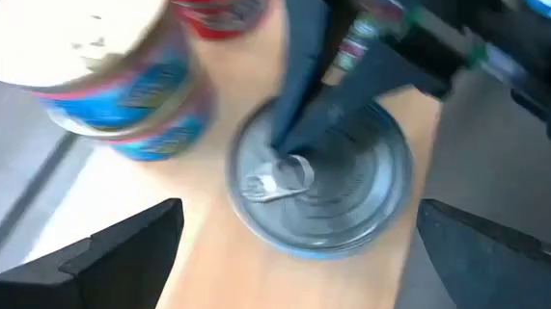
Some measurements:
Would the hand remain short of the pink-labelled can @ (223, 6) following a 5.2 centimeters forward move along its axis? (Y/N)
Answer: Y
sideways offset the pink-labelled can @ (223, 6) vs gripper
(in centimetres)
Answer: left by 4.3
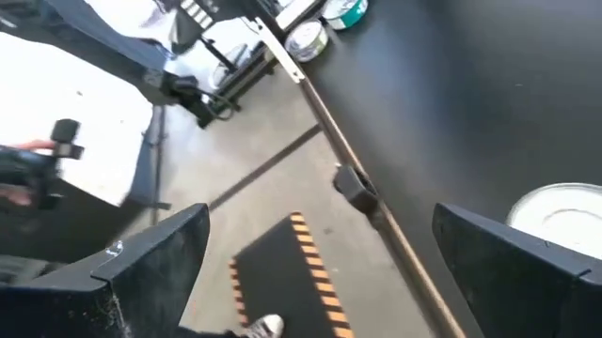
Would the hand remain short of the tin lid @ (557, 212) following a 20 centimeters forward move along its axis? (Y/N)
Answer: N
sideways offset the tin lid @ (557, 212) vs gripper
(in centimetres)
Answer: right by 19.7
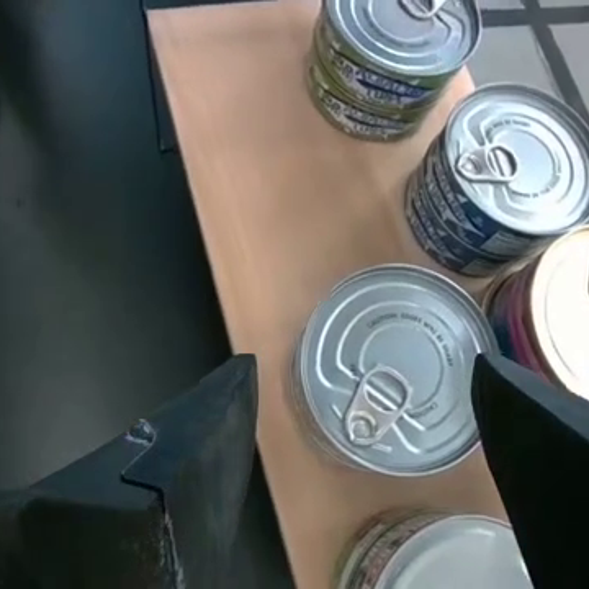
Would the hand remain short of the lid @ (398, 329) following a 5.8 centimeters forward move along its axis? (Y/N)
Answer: Y
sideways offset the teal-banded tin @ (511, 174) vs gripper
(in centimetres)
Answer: right by 7.9
